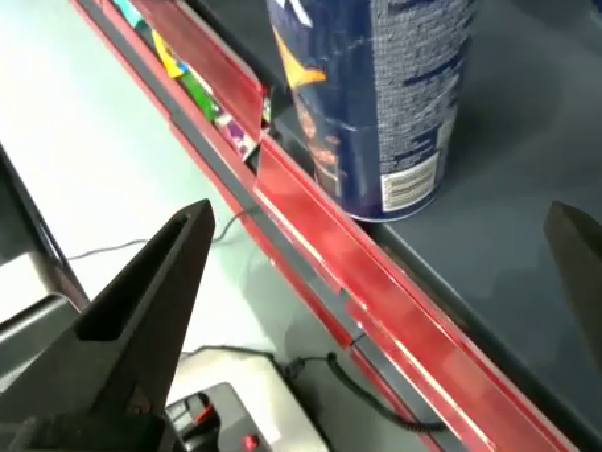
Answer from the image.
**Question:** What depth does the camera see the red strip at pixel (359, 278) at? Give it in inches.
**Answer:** 8.5 in

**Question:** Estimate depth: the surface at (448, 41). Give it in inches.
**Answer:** 4.6 in

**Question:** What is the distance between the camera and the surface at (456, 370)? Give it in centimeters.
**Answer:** 18.6 cm

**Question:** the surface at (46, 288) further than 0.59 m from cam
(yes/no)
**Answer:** no

